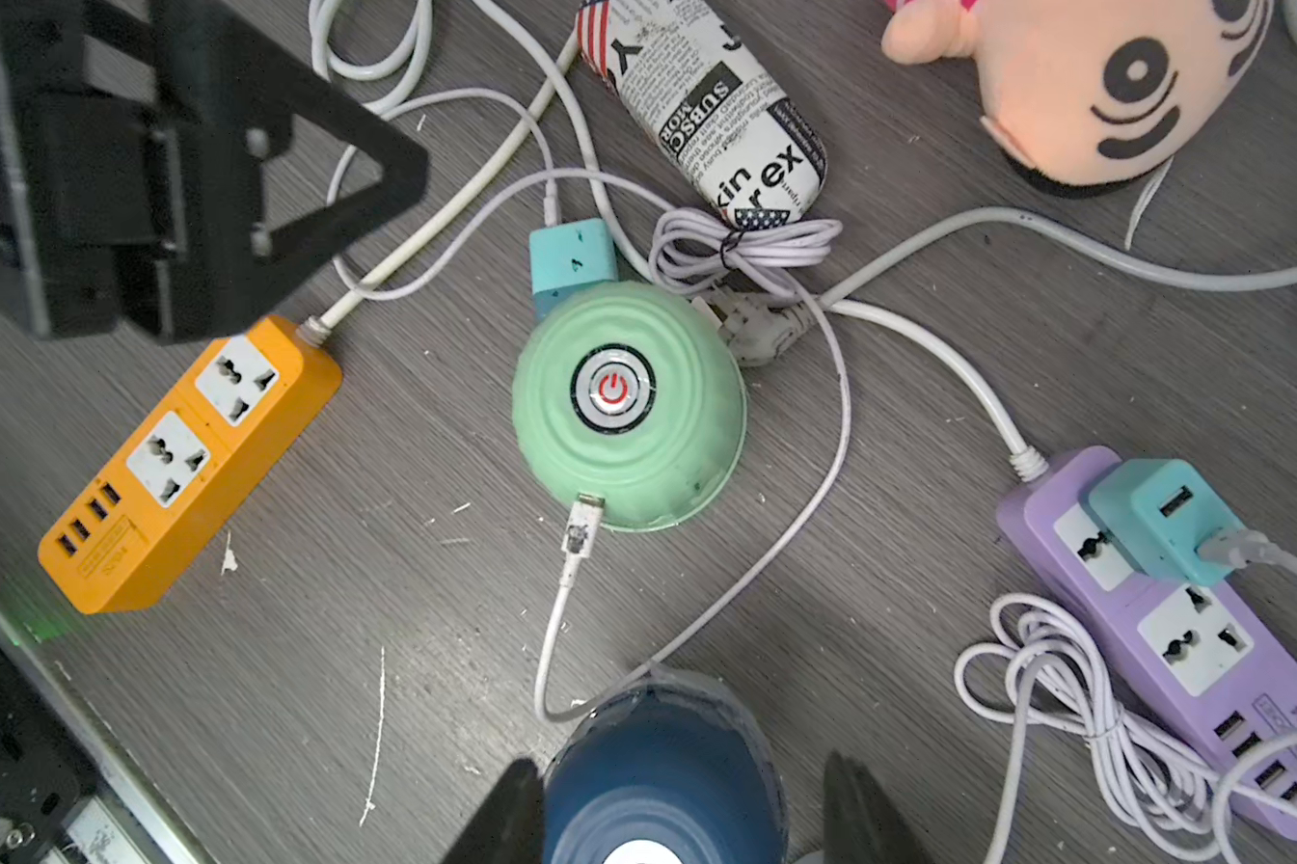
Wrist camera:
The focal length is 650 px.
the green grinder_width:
8 centimetres
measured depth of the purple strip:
26 centimetres
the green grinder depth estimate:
21 centimetres
